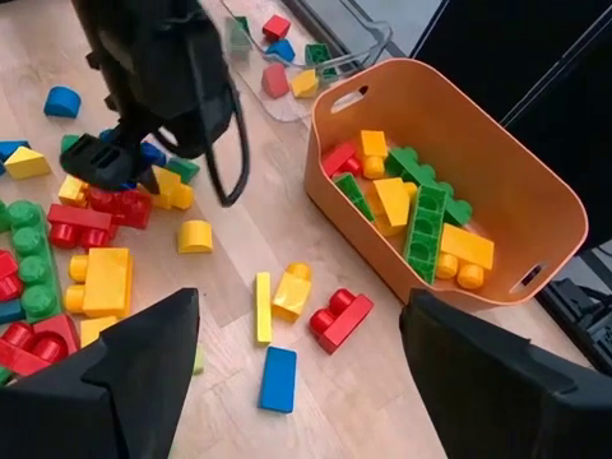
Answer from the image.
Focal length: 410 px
To keep a tool well away from the blue block at (281, 357), on which side of the large yellow block at (97, 298) should it wait, right or left in the image?
Left.
If image x increased to the left instead, would the x of the blue block at (281, 357) minus the x of the large yellow block at (97, 298) be negative or positive?
Negative.
